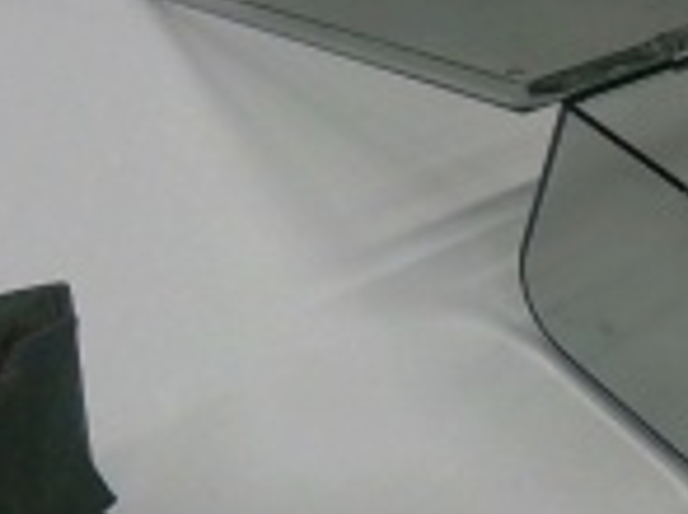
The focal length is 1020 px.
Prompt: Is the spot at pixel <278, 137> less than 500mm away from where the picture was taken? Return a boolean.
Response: true

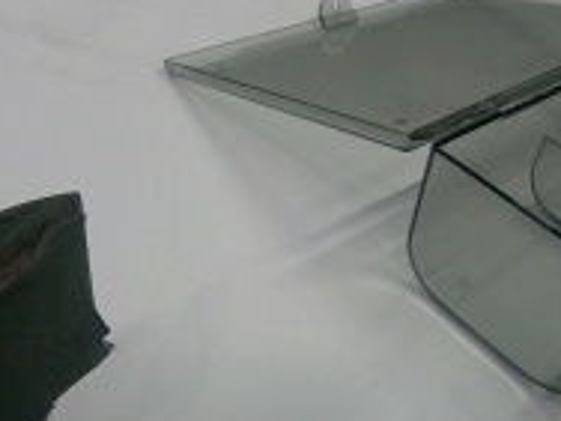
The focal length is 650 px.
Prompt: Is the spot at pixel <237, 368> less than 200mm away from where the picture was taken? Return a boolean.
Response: true

